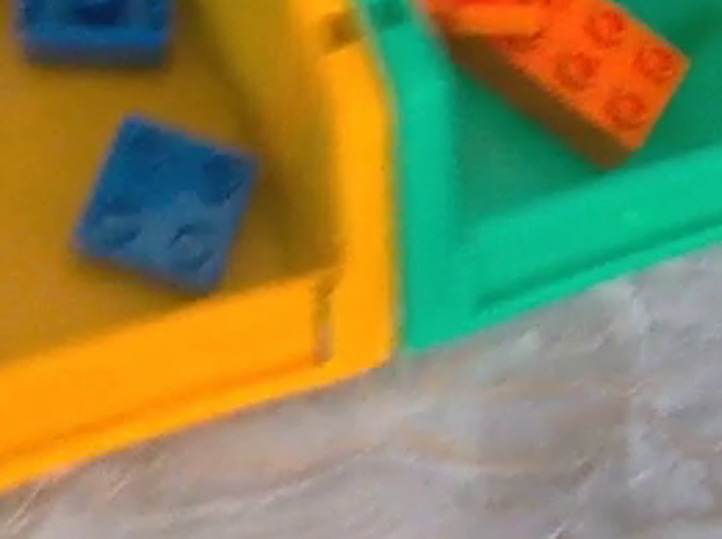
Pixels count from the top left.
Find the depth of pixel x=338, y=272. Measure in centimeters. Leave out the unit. 21.6
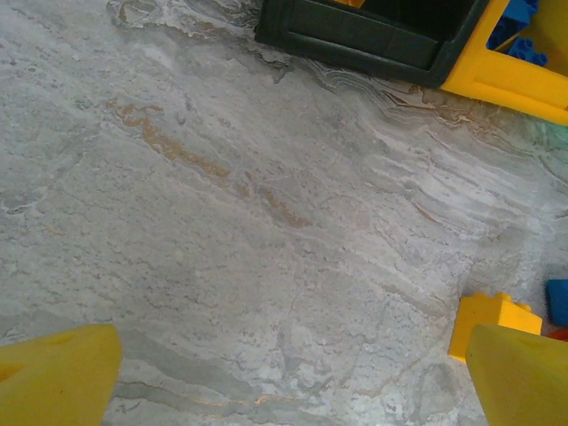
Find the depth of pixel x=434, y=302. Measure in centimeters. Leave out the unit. 21.9
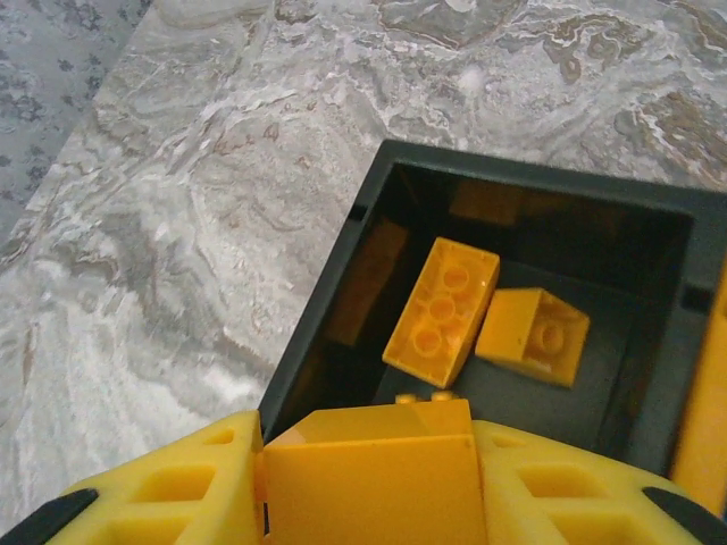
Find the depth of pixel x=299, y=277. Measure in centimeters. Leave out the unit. 26.8
